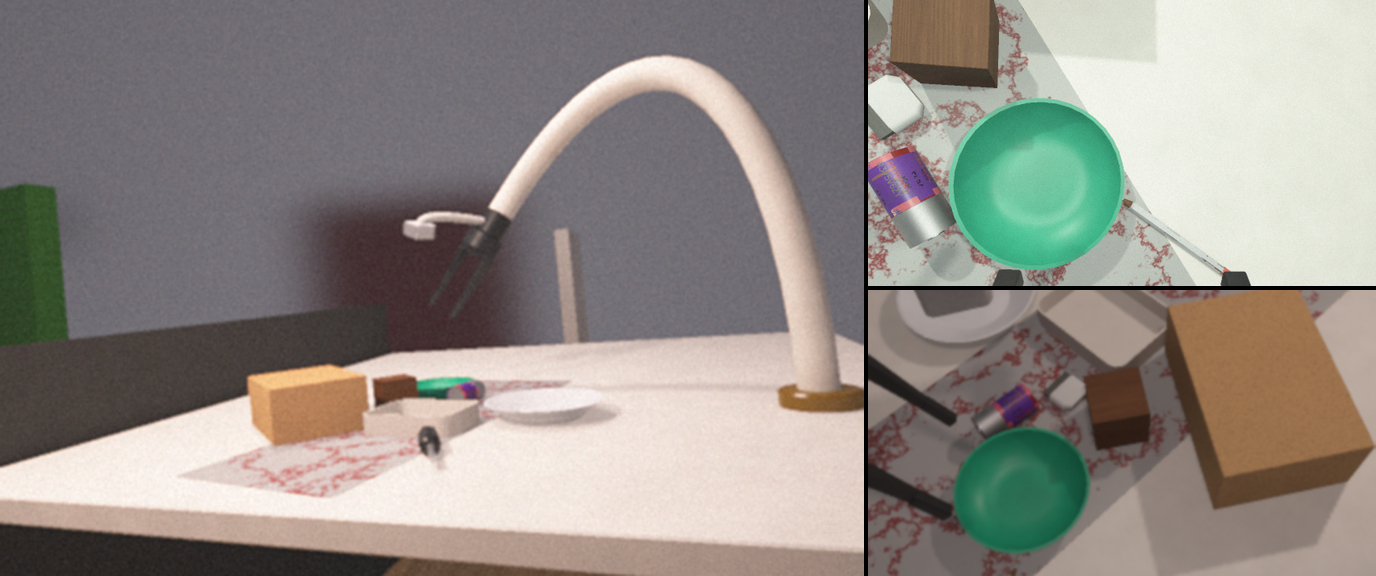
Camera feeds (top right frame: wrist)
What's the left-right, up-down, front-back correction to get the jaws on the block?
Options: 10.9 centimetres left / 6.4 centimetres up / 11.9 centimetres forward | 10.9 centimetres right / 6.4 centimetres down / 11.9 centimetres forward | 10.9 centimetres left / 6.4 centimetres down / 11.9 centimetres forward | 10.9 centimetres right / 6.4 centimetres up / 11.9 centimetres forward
10.9 centimetres left / 6.4 centimetres up / 11.9 centimetres forward
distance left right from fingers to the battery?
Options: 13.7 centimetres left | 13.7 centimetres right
13.7 centimetres left
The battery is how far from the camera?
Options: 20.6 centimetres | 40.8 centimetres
20.6 centimetres
